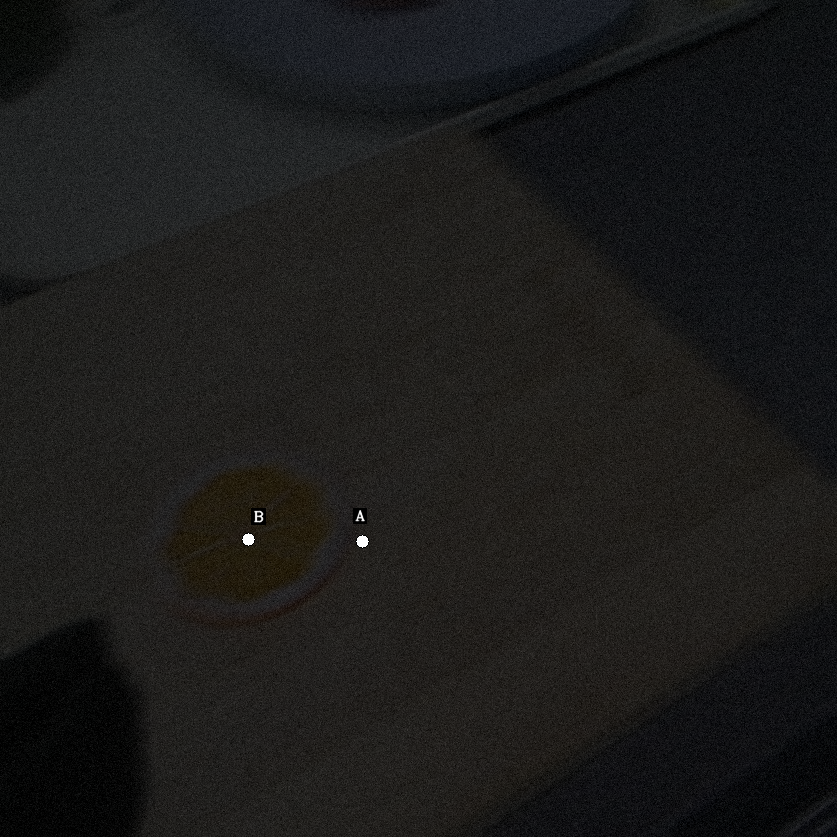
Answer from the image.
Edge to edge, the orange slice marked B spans 5.7 cm.
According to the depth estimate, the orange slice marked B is 32.5 cm from the camera.
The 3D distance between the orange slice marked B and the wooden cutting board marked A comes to 3.3 cm.
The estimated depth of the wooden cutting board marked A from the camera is 32.9 cm.
